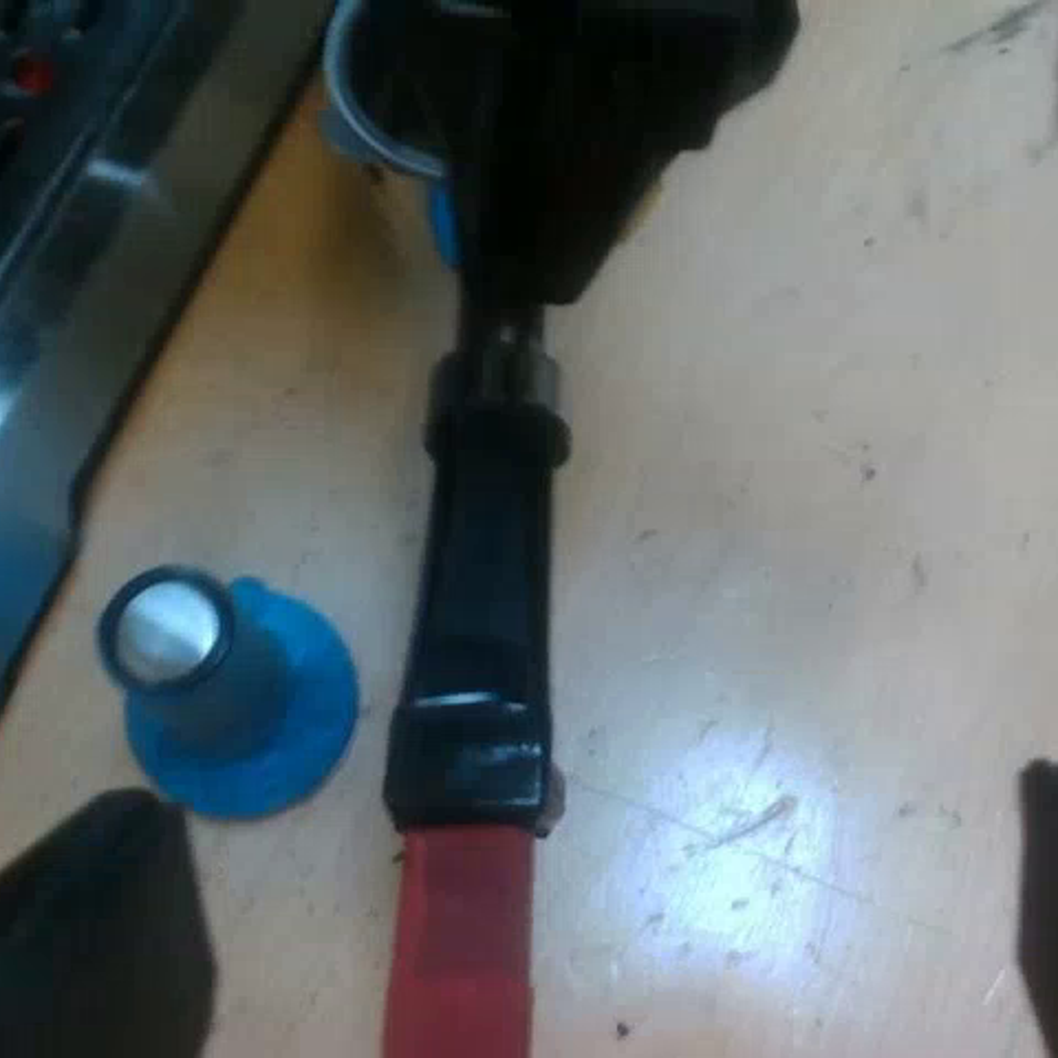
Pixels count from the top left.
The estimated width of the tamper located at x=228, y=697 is fifty millimetres.
